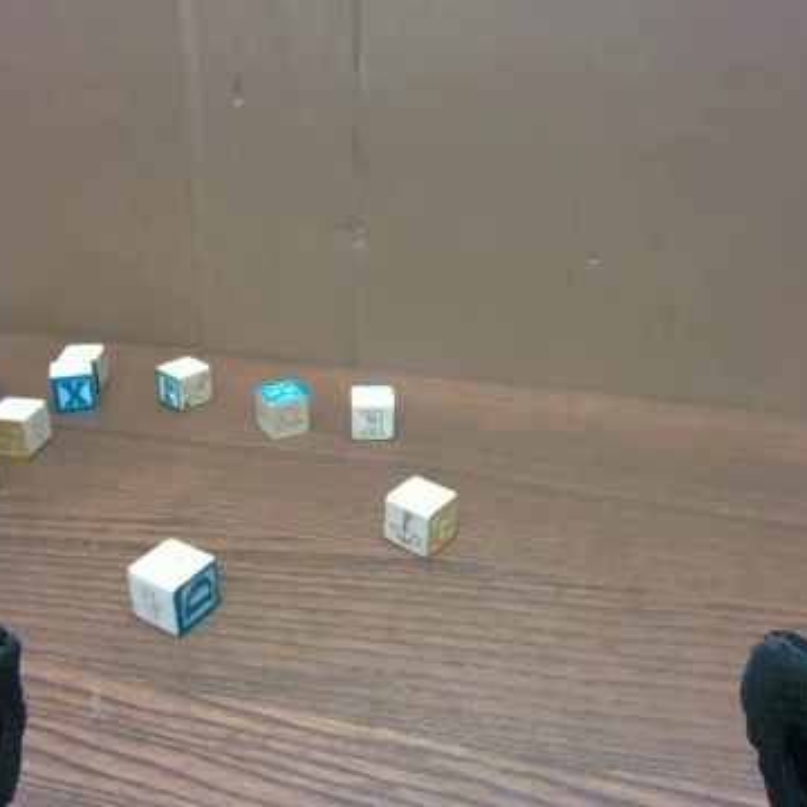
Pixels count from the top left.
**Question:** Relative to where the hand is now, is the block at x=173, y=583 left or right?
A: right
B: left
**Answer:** B: left

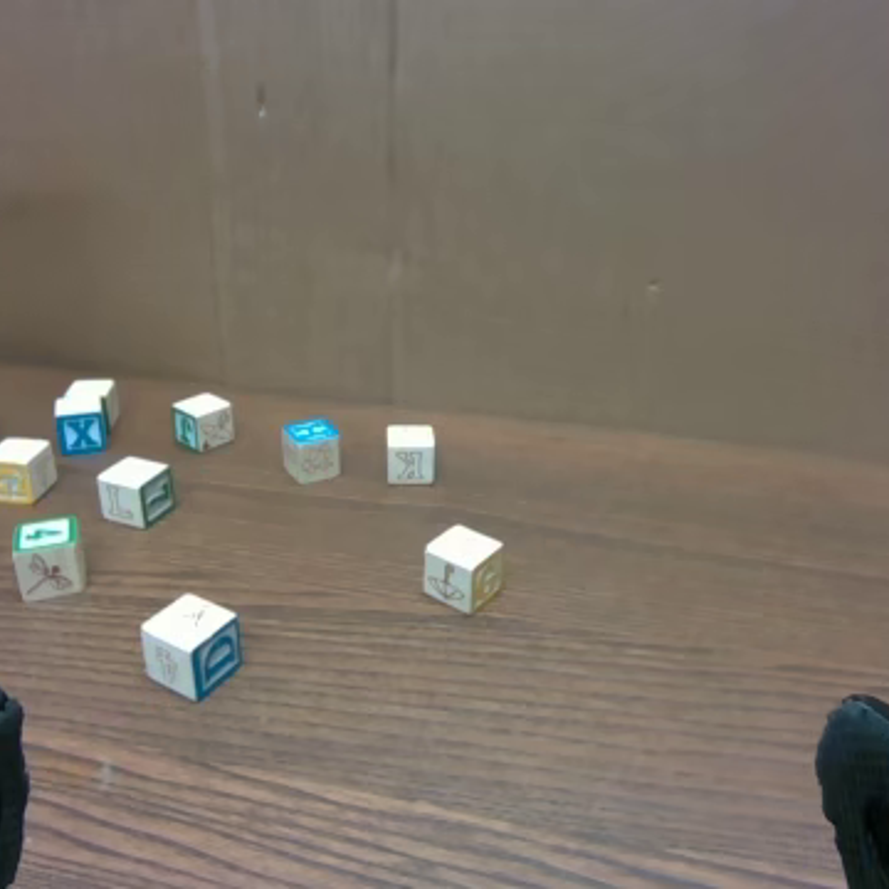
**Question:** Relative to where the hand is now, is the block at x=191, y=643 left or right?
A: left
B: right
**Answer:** A: left

